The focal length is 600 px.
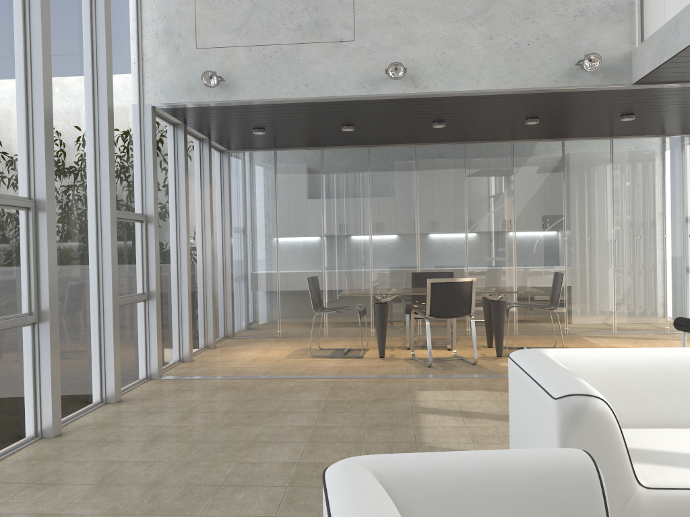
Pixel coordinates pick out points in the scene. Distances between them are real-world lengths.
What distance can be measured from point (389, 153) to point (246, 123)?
2.37 metres

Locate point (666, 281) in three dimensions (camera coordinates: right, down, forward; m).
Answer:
(4.35, 0.31, 8.10)

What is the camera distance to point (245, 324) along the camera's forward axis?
28.2 feet

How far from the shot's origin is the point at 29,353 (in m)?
3.99

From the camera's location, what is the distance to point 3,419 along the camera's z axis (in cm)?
372

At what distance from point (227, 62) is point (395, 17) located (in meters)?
1.66

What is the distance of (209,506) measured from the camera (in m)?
2.90

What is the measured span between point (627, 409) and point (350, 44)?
418 centimetres

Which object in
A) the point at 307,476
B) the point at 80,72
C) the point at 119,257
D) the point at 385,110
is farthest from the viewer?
the point at 385,110

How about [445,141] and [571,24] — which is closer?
[571,24]

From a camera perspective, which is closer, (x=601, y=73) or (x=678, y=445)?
(x=678, y=445)

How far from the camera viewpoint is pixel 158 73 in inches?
229

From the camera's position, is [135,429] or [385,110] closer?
[135,429]

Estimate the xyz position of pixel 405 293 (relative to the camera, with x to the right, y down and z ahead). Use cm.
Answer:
(67, 39, 664)

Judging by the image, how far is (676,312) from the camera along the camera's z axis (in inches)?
319

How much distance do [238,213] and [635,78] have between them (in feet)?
17.5

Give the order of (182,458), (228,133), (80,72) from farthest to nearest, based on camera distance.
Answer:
(228,133), (80,72), (182,458)

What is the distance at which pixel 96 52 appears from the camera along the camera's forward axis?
4923 mm

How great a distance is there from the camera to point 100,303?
4.94 m

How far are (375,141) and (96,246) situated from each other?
4250 millimetres

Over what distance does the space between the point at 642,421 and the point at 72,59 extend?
15.0ft

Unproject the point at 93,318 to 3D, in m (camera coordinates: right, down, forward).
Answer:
(-2.04, 0.48, 4.86)

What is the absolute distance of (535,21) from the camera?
218 inches
